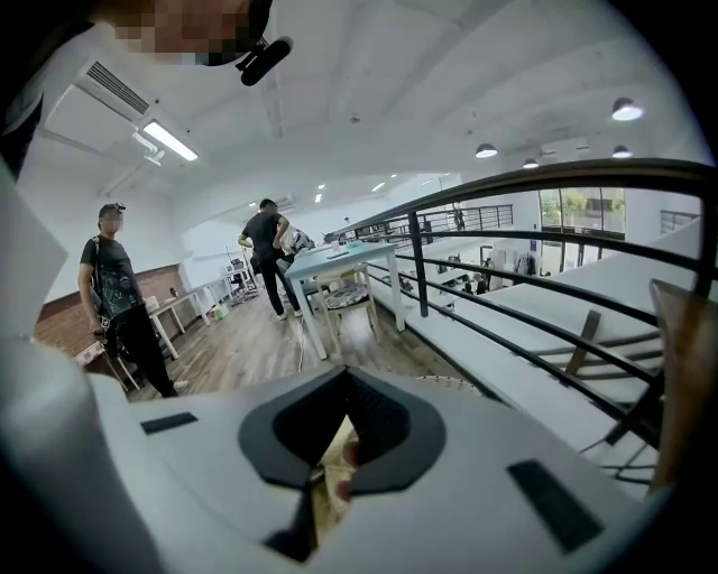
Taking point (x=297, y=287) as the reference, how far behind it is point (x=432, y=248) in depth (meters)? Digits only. 3.09
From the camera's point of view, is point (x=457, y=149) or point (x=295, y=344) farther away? point (x=457, y=149)
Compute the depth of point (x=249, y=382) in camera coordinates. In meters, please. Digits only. 1.13
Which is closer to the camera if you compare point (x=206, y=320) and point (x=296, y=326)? point (x=296, y=326)
